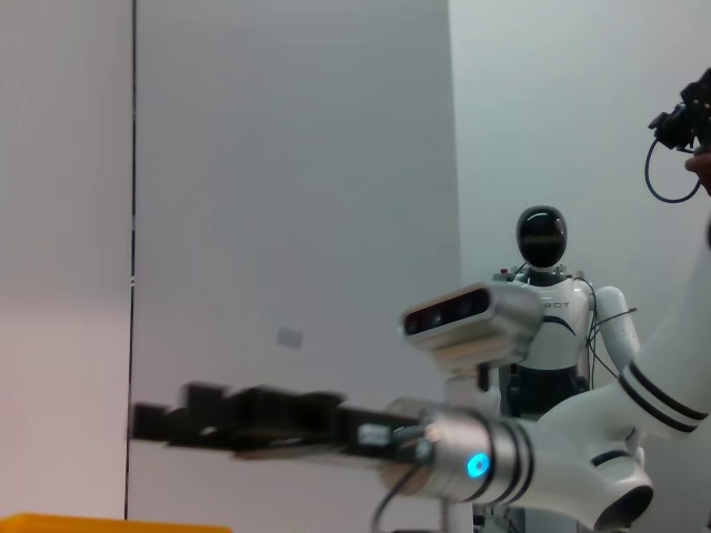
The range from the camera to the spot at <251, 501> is 0.78 metres.
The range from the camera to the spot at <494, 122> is 2.89 metres.
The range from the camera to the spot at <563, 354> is 2.27 metres.
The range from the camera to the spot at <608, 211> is 2.75 metres.
